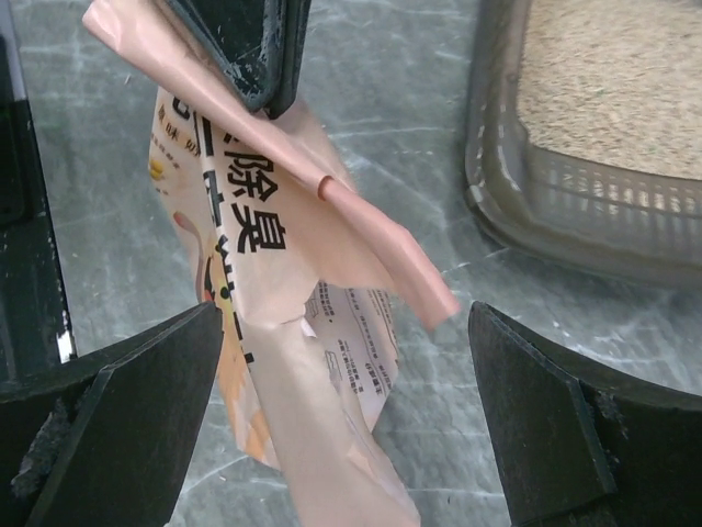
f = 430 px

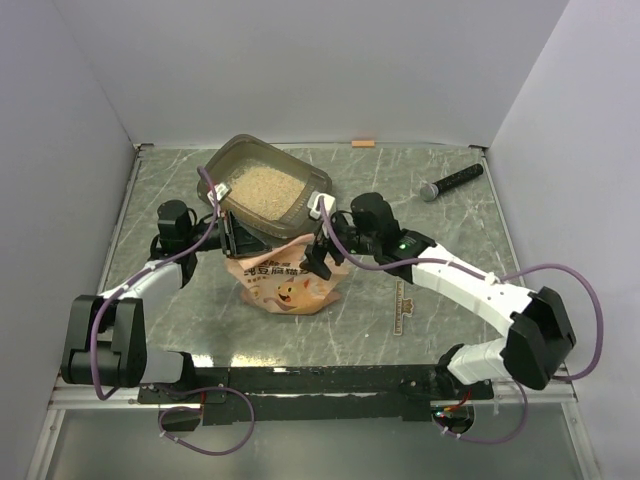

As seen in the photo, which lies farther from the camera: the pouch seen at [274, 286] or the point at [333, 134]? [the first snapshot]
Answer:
the point at [333, 134]
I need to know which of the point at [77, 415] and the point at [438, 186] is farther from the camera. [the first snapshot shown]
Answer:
the point at [438, 186]
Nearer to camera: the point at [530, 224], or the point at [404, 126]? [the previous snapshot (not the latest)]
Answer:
the point at [530, 224]
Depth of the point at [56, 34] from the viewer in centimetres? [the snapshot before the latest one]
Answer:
40.5 cm
